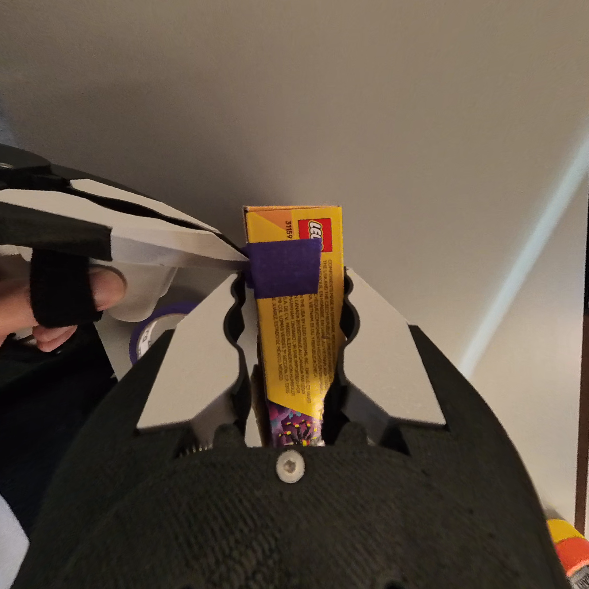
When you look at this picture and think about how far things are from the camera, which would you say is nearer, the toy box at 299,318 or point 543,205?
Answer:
The toy box at 299,318
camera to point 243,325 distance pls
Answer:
11.7 cm
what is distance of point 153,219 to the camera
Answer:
11.8 cm
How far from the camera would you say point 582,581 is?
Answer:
36.4 cm
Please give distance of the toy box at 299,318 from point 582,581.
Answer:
63.7 cm
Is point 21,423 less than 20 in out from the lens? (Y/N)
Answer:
Y
